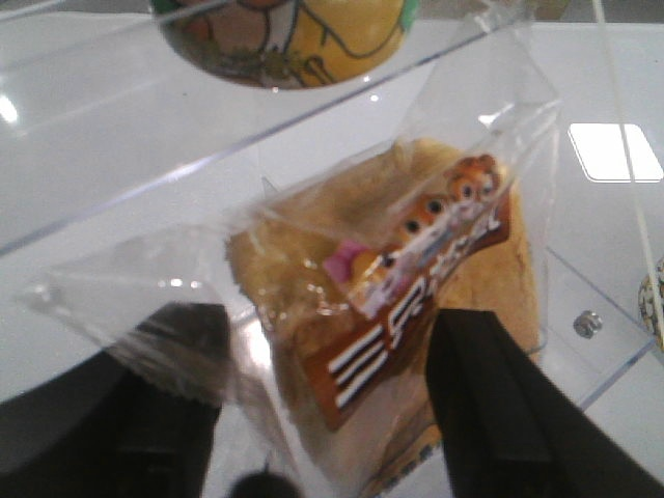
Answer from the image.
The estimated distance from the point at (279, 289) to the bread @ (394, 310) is 0.023 m.
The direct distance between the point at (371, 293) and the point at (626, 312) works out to 0.273 m.
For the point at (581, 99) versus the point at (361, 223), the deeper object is the point at (581, 99).
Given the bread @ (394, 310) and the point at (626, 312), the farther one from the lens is the point at (626, 312).
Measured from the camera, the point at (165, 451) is 0.073 m away.
